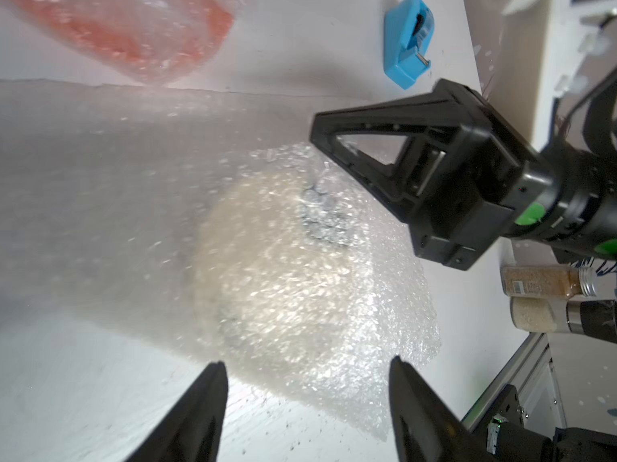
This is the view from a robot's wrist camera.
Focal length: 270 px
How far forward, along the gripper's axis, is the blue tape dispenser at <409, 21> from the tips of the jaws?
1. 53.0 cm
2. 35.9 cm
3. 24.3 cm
2. 35.9 cm

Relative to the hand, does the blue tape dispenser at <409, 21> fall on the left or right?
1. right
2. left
1. right

